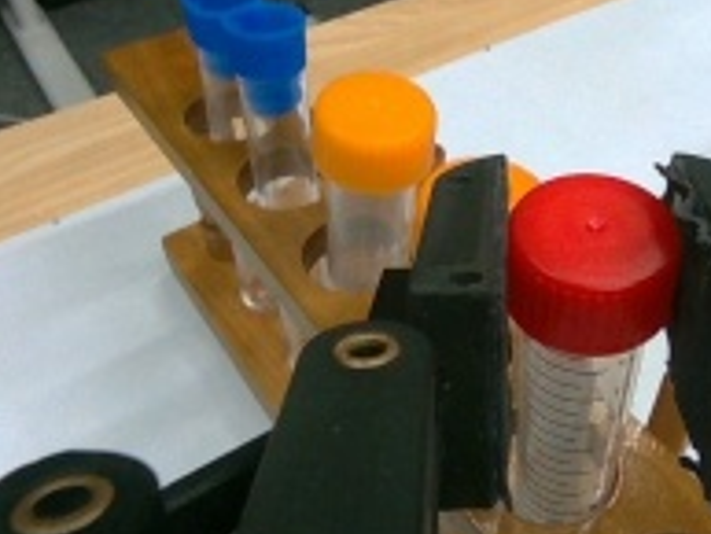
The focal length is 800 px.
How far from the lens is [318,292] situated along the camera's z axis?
163 millimetres

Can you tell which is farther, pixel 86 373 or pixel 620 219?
pixel 86 373

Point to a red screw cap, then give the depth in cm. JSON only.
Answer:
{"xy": [591, 263], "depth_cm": 8.2}

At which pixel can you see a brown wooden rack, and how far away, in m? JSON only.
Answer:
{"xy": [215, 263], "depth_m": 0.271}

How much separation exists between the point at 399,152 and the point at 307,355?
0.067m

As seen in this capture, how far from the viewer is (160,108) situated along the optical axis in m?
0.212

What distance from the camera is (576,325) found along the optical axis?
0.271 ft

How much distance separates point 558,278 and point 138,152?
1.031ft

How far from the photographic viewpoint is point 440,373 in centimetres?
7.6

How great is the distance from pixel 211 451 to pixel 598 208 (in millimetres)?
177

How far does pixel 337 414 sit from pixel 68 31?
68.46 inches

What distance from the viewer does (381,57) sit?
414 mm

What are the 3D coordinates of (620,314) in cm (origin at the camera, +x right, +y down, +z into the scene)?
(2.8, 0.5, 8.1)

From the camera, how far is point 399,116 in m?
0.135

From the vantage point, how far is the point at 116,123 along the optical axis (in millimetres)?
387

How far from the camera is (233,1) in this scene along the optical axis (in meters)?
0.175

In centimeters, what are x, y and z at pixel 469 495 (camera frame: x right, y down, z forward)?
(1.2, 2.3, 8.1)

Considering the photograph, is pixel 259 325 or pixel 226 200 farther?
pixel 259 325

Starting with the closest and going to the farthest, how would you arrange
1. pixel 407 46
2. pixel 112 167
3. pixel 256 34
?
pixel 256 34 → pixel 112 167 → pixel 407 46
